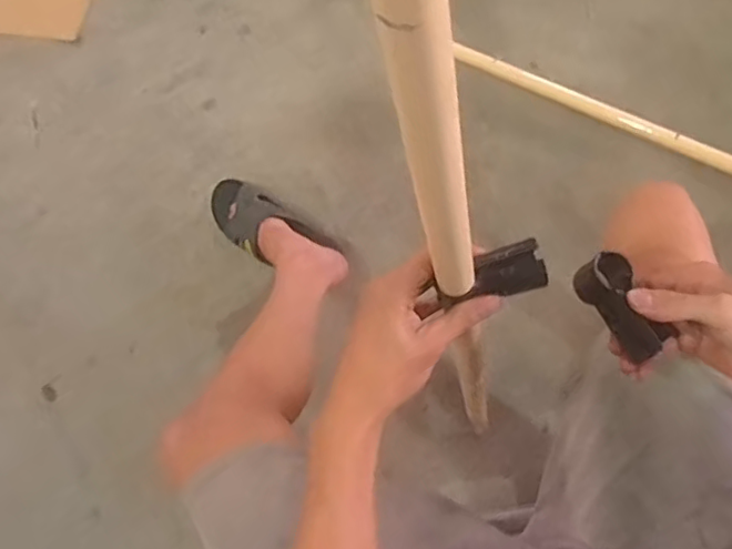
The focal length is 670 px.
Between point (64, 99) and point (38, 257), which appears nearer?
point (38, 257)

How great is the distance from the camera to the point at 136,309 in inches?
44.93

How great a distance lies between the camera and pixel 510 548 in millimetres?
547

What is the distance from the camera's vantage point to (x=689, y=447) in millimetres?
492

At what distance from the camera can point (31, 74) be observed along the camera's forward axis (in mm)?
1356

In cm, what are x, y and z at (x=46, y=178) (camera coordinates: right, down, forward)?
(-53.1, -16.8, 124.2)

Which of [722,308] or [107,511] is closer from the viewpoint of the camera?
[722,308]

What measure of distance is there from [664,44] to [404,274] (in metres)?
0.985

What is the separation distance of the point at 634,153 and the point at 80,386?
95.9cm

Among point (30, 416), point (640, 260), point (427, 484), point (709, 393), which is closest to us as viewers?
point (709, 393)

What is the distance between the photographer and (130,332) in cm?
113.3

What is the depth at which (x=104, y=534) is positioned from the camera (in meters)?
1.035

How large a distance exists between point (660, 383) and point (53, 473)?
0.901m

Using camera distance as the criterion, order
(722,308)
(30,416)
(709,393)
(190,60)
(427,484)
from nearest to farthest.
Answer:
(722,308) < (709,393) < (427,484) < (30,416) < (190,60)

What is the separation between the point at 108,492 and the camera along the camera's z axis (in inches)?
41.29

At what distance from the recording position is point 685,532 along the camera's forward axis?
0.476 metres

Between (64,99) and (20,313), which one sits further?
(64,99)

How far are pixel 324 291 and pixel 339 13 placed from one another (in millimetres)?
566

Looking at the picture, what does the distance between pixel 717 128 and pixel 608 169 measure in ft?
0.756

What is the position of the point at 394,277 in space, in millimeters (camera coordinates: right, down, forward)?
(23, 2, 457)

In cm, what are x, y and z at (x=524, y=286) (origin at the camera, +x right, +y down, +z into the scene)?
(11.6, 0.9, 47.1)

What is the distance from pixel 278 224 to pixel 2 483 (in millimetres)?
536

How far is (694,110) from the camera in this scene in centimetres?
112.8
